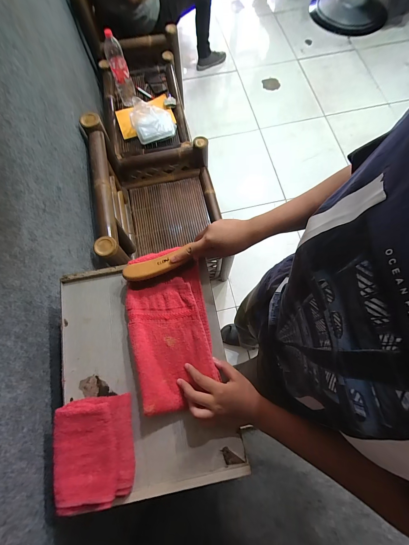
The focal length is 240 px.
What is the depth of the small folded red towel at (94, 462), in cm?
39.5
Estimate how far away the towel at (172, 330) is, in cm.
45.7
